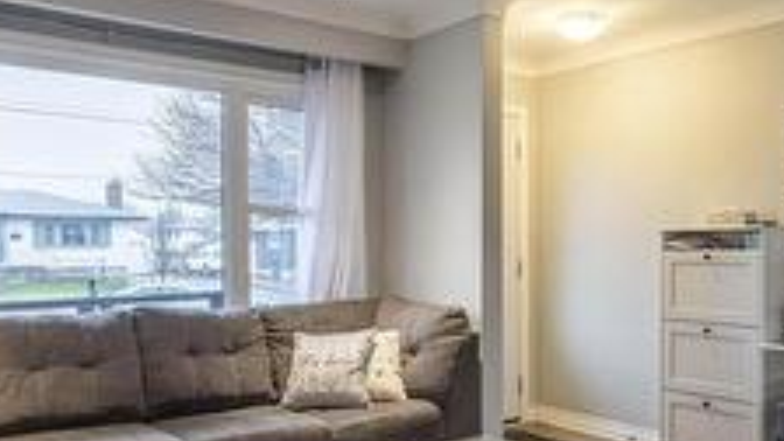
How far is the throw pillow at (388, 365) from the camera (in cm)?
359.8
